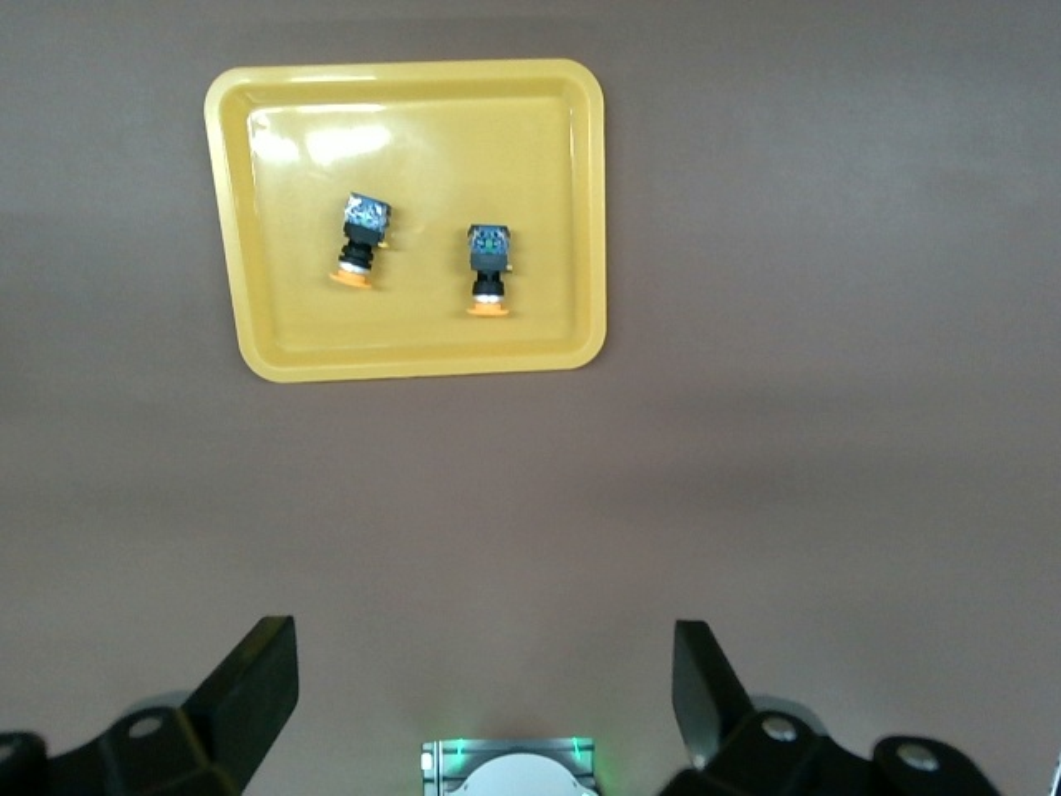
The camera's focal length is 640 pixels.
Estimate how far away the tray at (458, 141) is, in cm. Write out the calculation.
Physical span ≈ 33.4 cm
Opposite edges: (220, 226), (603, 215)
Span in the image = √((603 − 220)² + (226 − 215)²) = 383 px
Distance from the camera = focal length × physical span / span in the image = 640 × 33.4 / 383 = 55.8 cm
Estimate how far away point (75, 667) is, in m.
0.681
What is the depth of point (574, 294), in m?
0.609
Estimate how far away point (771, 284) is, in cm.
61.6
